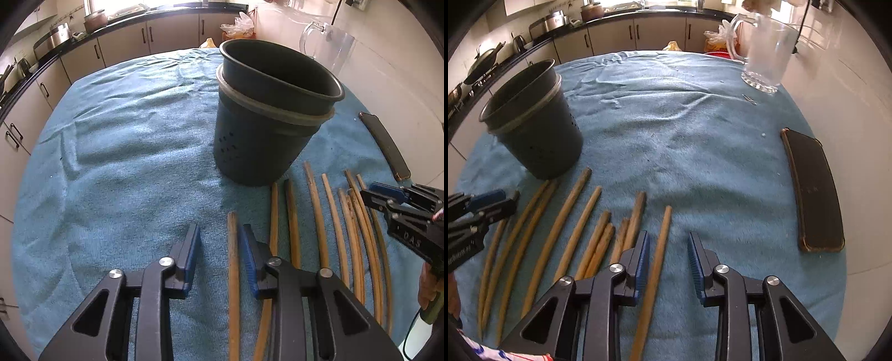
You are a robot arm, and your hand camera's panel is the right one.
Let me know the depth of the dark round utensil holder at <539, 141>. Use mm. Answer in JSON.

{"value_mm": 109}

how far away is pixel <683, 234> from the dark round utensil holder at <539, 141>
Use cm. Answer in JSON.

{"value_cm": 14.3}

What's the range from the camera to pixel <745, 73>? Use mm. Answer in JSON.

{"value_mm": 241}

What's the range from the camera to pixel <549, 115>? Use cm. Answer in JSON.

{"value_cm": 10.2}

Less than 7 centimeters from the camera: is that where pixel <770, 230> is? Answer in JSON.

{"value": false}

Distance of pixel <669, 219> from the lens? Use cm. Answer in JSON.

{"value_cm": 13.4}

